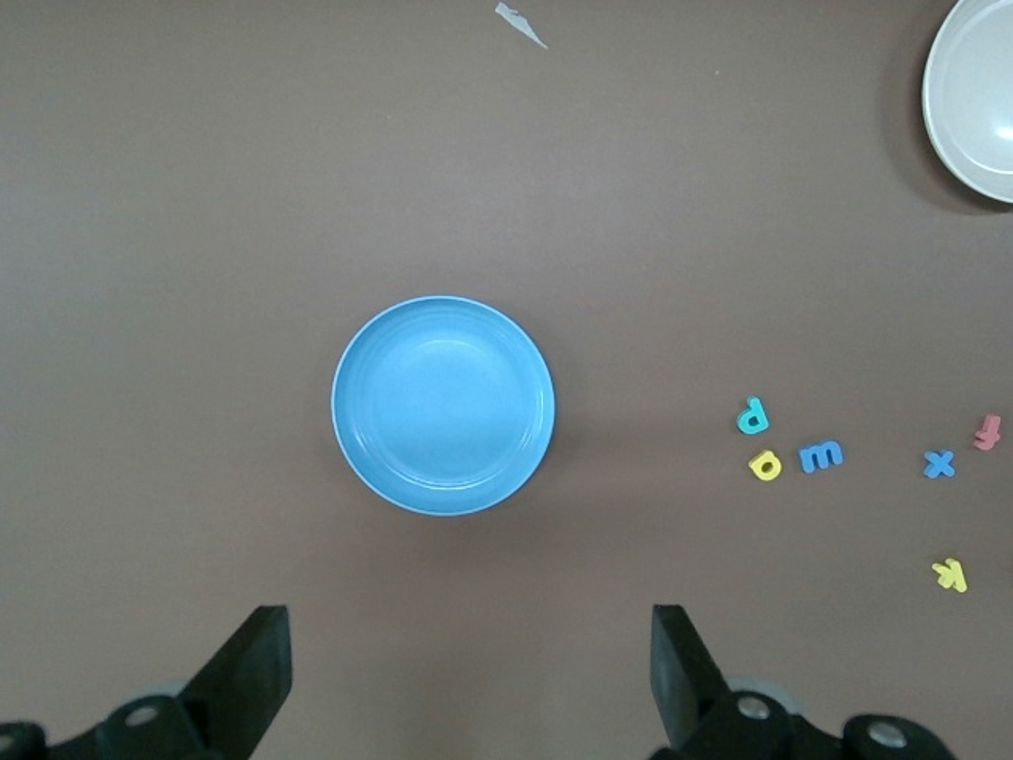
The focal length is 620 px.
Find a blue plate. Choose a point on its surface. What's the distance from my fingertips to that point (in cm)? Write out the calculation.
Where the fingertips would meet: at (472, 618), depth ≈ 16.4 cm
Blue plate: at (445, 406), depth ≈ 56.1 cm
Forward = object depth - fingertip depth = 56.1 - 16.4 = 39.7 cm
Right of the fingertips ≈ -5.0 cm
Down from the fingertips ≈ -4.5 cm
Distance = √(forward² + right² + down²) = √(39.7² + (-5.0)² + (-4.5)²) = 40.3 cm
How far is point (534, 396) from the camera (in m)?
0.552
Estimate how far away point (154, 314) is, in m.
0.558
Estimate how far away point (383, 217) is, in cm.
54.3
